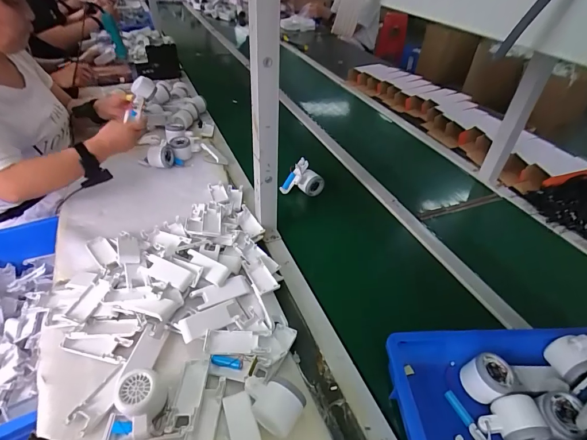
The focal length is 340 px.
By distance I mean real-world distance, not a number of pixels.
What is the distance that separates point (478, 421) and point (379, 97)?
4.180 ft

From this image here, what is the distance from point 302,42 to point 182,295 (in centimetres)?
187.4

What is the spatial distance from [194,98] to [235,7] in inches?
55.80

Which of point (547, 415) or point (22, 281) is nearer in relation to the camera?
point (547, 415)

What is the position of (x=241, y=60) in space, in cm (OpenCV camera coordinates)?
(-25.5, -78.4, 168.0)

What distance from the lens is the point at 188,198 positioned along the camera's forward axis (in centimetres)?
86.6

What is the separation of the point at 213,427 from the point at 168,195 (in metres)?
0.571

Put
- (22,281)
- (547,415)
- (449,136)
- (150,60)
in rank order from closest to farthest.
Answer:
(547,415) → (22,281) → (449,136) → (150,60)

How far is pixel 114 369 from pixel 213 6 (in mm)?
2565

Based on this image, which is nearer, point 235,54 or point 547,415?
point 547,415

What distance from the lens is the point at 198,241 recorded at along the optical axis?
2.263 ft

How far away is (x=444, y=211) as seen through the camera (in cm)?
90.2

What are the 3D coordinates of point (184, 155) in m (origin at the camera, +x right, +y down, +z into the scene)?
(-0.309, -0.182, 0.972)

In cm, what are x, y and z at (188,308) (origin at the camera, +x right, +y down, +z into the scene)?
(-18.0, 15.2, 59.0)

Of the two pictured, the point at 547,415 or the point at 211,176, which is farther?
the point at 211,176

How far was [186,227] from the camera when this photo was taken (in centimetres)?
71.0

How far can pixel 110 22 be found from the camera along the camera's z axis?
5.030ft

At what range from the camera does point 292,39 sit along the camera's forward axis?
6.647 feet

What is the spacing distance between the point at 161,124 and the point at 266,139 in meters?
0.622

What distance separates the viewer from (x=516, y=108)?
0.888m

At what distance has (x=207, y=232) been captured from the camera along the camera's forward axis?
69.6cm

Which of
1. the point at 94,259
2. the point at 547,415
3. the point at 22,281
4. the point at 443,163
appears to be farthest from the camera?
the point at 443,163

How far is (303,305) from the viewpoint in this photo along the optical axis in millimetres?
677
